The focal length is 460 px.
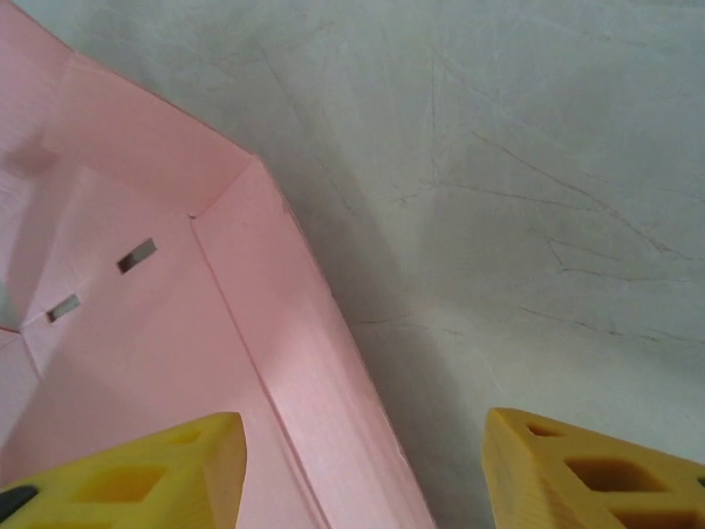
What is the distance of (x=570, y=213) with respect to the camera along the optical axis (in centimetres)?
11.7

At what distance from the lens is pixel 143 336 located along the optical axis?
0.537 feet

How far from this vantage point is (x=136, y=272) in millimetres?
163

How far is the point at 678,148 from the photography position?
0.355 feet

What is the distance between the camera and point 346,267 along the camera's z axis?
0.14m

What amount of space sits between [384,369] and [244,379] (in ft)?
0.15

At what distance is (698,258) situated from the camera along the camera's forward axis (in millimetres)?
108

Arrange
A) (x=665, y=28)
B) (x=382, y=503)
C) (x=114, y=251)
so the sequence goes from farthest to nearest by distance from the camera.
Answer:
(x=114, y=251), (x=382, y=503), (x=665, y=28)

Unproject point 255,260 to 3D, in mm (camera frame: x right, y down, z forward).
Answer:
(-30, -1, 142)

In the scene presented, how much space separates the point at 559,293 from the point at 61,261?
175mm

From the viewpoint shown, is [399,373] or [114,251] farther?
[114,251]

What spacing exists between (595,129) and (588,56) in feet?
0.06

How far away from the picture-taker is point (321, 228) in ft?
0.46

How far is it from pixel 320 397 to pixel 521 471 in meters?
0.07

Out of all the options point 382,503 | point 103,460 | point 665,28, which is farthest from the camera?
point 382,503

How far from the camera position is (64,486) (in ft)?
0.21

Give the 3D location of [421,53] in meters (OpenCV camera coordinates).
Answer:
(0.019, -0.059, 0.127)

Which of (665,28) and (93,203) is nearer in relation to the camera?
(665,28)

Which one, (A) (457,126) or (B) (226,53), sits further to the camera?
(B) (226,53)

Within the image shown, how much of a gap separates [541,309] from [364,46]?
0.291 feet

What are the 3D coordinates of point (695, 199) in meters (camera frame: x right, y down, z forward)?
(0.081, -0.015, 0.108)

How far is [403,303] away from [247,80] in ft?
0.28

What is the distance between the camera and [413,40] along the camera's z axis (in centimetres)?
12.7
